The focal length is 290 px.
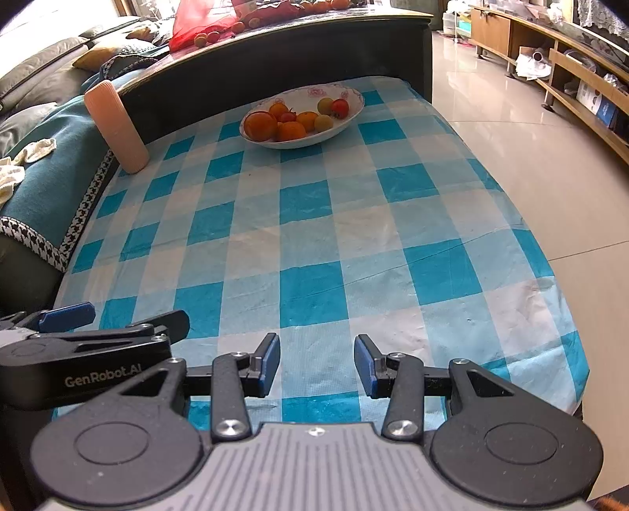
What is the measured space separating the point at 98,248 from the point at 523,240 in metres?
0.54

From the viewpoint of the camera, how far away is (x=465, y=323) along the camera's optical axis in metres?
0.20

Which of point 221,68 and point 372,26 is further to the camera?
point 221,68

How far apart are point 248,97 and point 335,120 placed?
8.51 inches

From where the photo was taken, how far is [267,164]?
0.37 metres

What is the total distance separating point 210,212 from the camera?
33.7cm

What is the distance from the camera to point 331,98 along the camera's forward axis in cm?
41.3

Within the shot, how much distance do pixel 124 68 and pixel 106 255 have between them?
72.2 cm

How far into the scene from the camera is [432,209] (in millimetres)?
270

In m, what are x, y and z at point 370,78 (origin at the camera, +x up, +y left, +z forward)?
(0.364, -0.103, 0.454)

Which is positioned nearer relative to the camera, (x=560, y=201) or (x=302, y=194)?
(x=302, y=194)

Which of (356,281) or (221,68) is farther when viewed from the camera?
(221,68)

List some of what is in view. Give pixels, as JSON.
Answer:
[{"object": "red bag", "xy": [205, 19]}]

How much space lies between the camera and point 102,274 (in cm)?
31.8

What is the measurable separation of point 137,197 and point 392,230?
393 millimetres

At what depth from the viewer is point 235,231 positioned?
1.011ft

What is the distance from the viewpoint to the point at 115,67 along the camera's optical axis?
572mm

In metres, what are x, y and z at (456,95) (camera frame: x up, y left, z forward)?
(0.785, -0.622, 1.012)
